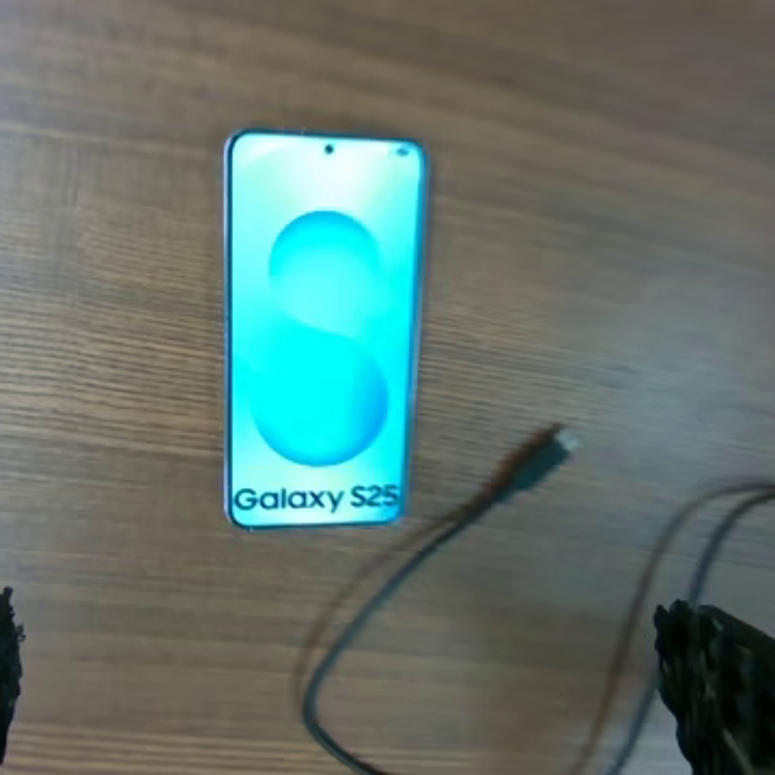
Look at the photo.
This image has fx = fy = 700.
- how long is the phone at (326, 190)
In inches, please. Round it. Say it as you would aloud.
- six inches
